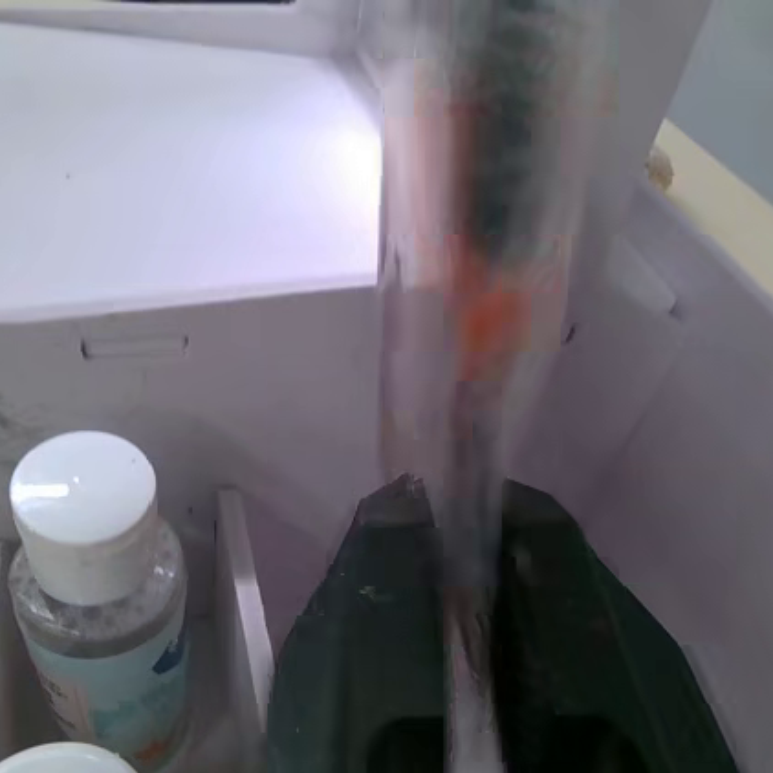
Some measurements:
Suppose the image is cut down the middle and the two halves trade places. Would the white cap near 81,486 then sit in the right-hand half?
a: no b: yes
b
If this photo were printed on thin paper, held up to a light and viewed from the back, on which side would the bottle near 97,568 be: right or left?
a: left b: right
b
